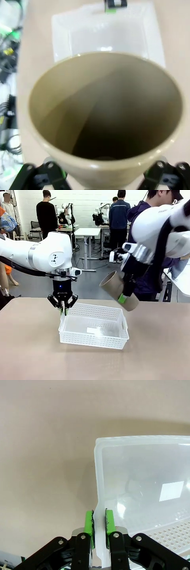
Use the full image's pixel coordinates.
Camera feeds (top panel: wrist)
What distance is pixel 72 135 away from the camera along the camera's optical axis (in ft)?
0.48

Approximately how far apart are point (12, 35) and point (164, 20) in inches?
24.42

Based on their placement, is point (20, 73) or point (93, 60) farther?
point (20, 73)

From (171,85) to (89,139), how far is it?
113 millimetres

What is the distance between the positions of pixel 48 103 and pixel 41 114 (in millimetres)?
13

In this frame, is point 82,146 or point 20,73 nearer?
point 82,146

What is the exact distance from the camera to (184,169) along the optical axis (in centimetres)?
7.8

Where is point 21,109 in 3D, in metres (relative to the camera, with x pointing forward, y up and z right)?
(0.392, -0.042, -0.220)

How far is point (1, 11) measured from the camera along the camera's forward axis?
1.459ft

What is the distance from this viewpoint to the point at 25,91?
392 millimetres

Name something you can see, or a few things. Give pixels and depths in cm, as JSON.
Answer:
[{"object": "cup", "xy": [107, 118], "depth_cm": 15.4}, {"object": "blurred basket", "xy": [61, 28], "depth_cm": 38.1}]

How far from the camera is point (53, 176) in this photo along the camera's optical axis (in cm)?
8.4

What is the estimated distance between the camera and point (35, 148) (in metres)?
0.38

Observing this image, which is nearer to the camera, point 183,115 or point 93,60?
point 183,115

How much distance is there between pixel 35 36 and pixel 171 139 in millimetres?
454

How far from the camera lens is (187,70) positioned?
0.32 m

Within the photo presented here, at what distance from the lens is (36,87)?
0.302ft

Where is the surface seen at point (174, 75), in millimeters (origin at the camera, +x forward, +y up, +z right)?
(325, 52, 199)
